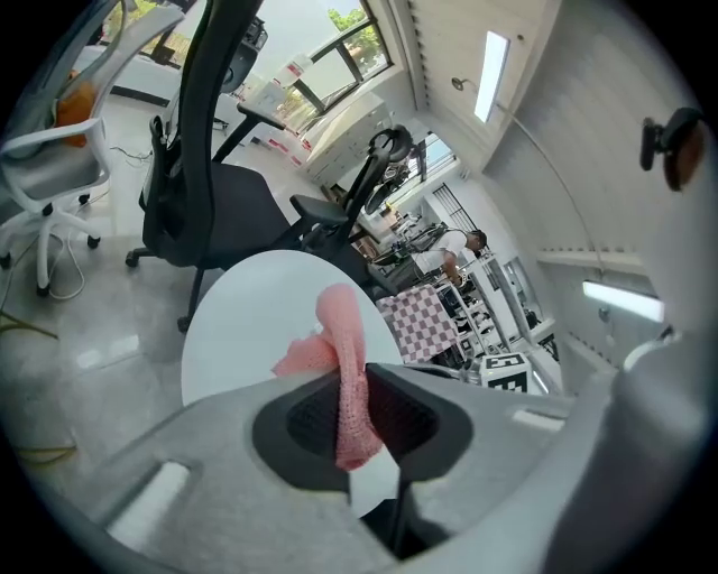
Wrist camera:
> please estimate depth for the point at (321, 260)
15.6 inches
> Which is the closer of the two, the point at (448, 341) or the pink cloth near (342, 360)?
the pink cloth near (342, 360)
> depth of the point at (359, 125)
86.5 inches
